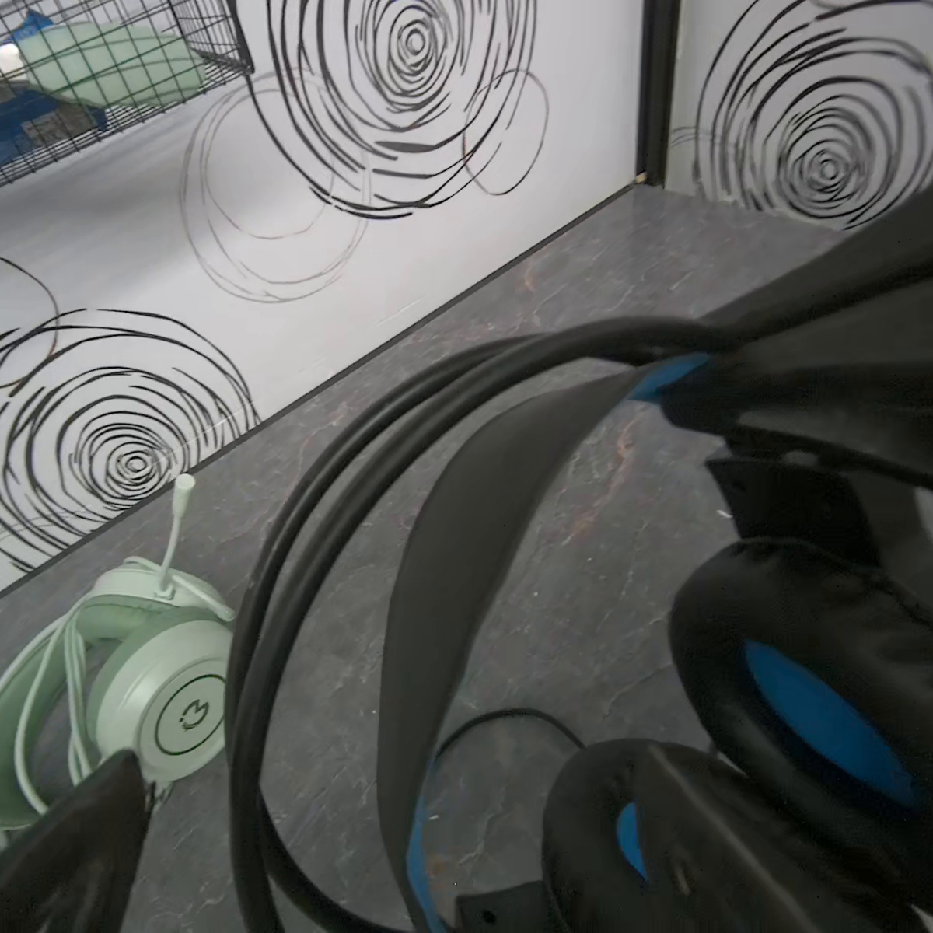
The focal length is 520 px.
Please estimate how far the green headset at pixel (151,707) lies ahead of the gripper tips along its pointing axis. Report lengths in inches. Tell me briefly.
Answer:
Close to 6.3 inches.
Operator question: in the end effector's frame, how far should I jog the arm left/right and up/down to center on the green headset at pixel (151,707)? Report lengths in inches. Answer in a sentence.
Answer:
It's 5.6 inches left and 6.7 inches down.
